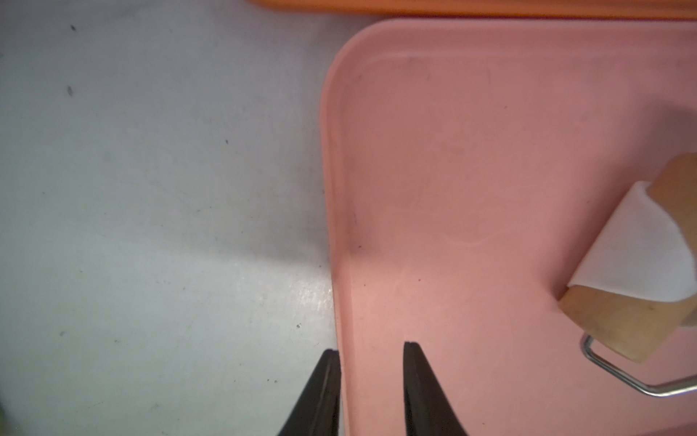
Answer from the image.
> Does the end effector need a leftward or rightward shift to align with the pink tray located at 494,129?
Hmm, right.
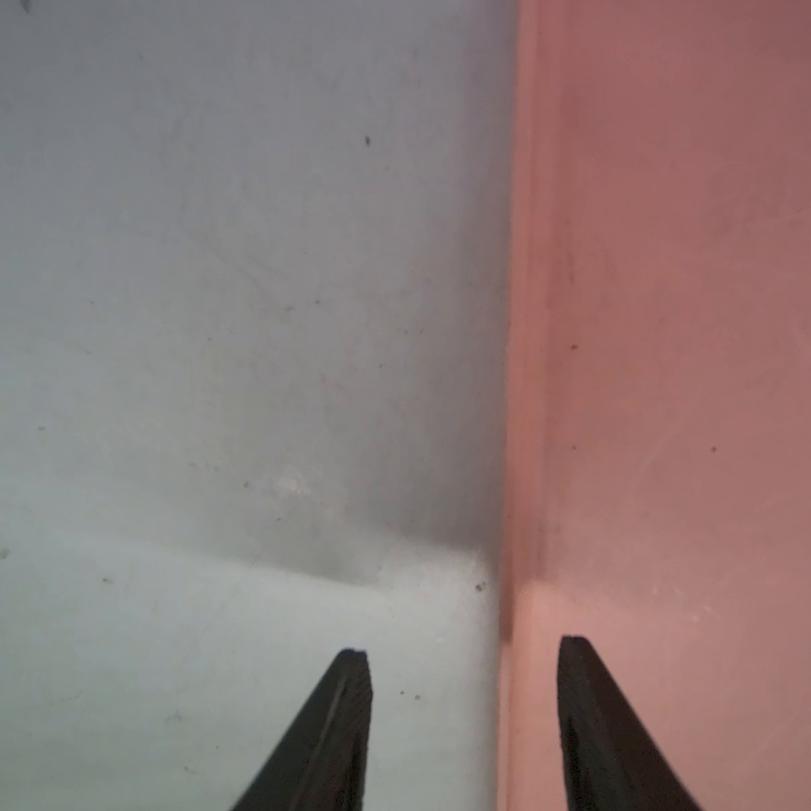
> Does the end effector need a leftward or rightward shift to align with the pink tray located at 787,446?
Hmm, right.
